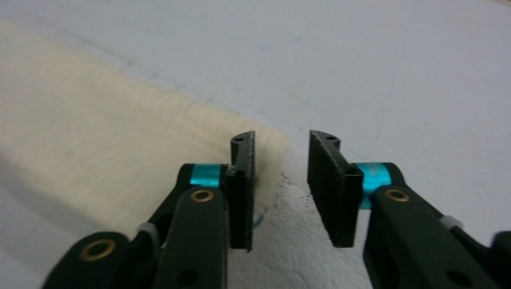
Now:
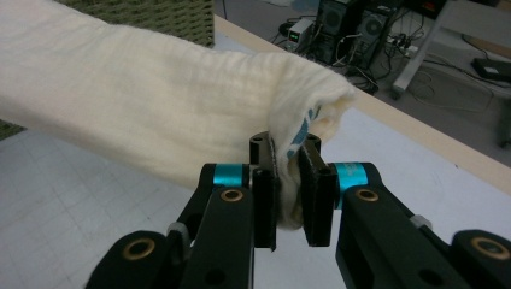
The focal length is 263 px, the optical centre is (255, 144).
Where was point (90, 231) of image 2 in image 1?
out of view
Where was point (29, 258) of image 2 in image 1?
out of view
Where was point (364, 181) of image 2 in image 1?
on the gripper
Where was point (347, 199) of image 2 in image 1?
on the gripper
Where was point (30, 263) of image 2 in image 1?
out of view
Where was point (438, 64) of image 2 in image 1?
out of view
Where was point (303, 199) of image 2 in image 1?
on the gripper
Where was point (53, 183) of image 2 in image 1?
out of view
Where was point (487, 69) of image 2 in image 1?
out of view
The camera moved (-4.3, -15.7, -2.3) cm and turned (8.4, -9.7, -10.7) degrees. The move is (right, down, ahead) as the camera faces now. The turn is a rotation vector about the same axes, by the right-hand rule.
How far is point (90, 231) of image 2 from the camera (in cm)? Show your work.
In image 1: out of view, so can't triangulate
Depth by eye ~ 22.8 cm
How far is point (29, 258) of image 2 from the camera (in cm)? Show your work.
In image 1: out of view, so can't triangulate
Depth by eye ~ 21.1 cm
